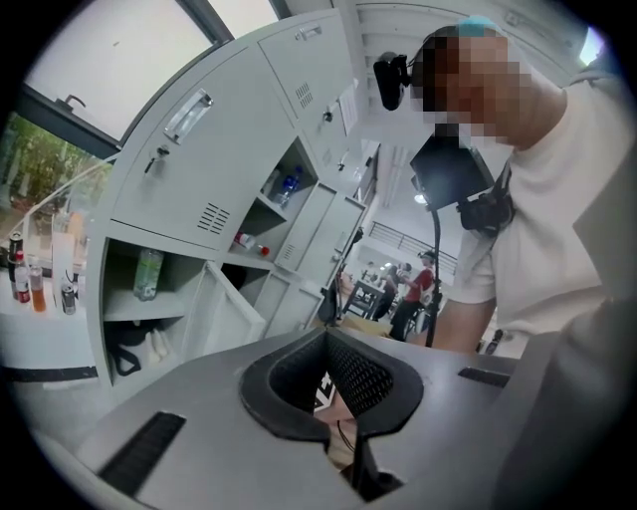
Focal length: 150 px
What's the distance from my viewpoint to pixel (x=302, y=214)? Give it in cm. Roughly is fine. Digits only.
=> 65
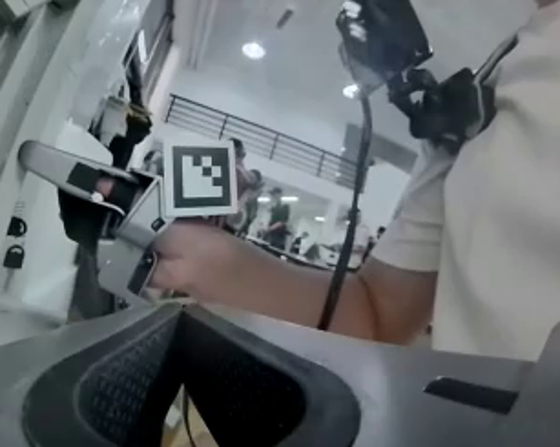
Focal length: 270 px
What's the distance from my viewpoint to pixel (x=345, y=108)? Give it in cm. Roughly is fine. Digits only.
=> 624
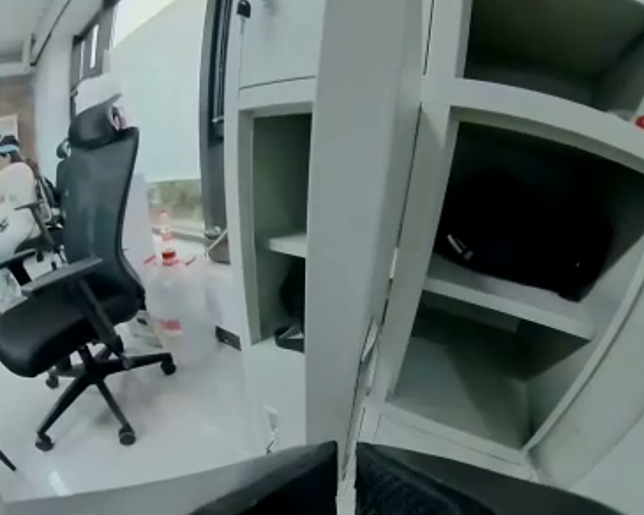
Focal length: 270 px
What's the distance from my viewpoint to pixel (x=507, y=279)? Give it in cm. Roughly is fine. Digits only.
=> 37
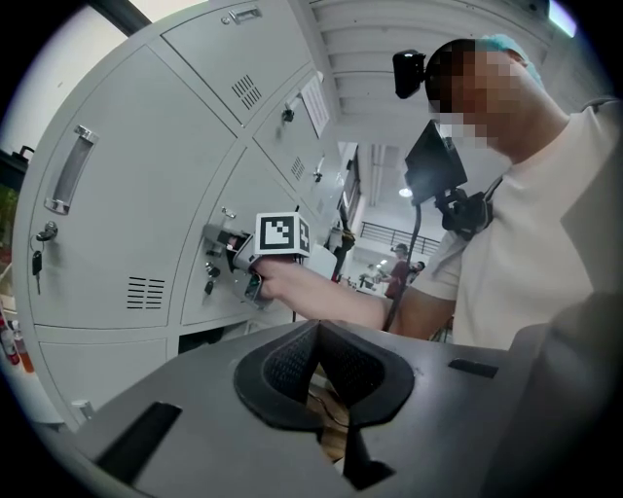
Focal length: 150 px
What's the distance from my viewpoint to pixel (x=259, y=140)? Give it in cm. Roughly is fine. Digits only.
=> 30
